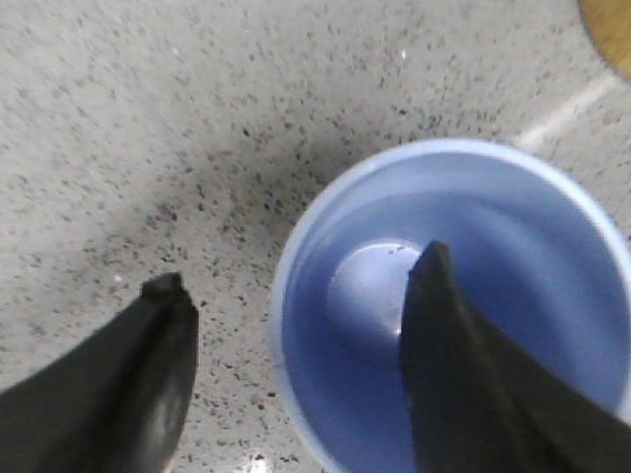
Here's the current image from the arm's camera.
In the actual world, the spot at pixel 7,144 is how far from the spot at pixel 52,267? Report lengths in centimeters.
Answer:
Roughly 5.0 centimeters in a straight line.
In the actual world, the spot at pixel 600,459 is how far from the spot at pixel 141,157? Report lengths in centimeters.
Answer:
Roughly 20.3 centimeters in a straight line.
In the actual world, the spot at pixel 489,47 is how far from the spot at pixel 143,4? Report lengths in centimeters.
Answer:
Roughly 13.8 centimeters in a straight line.
What's the range from the camera to the spot at pixel 128,47? Report lengths in centimeters.
Answer:
24.3 centimeters, roughly.
How far is the spot at pixel 7,144 from me, looking through this camera? Report lengths in centimeters.
Answer:
About 23.9 centimeters from the camera.
Work out how far the spot at pixel 143,4 is from the camera's viewpoint. Report lengths in centimeters.
Answer:
The spot at pixel 143,4 sits about 24.4 centimeters away.
Need depth of the spot at pixel 52,267 from the camera. Report lengths in centimeters.
Answer:
23.6 centimeters, roughly.
